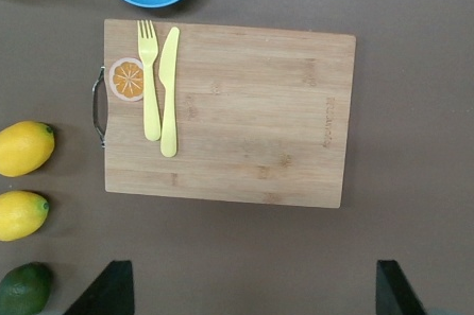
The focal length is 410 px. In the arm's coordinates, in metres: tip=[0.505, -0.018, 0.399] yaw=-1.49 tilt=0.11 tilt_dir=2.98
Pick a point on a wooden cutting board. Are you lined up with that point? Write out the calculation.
Wooden cutting board: at (263, 93)
Where the gripper would land: (281, 103)
Gap right in the picture ~ -0.025 m
Gap up in the picture ~ 0.014 m
Picture right, in the arm's axes = (cos(yaw), sin(yaw)) = (cos(-1.49), sin(-1.49)) = (0.081, -0.997)
Picture up, in the arm's axes = (-sin(yaw), cos(yaw)) = (0.997, 0.081)
Move = gap right * picture right + gap up * picture up = -0.025 * (0.081, -0.997) + 0.014 * (0.997, 0.081) = (0.012, 0.026) m
New position = tip + move = (0.505, -0.018) + (0.012, 0.026) = (0.517, 0.008) m
Distance to move = sqrt(0.012**2 + 0.026**2) = 0.029 m
Lined up (within 0.02 m)? 0.029 >= 0.02, so no
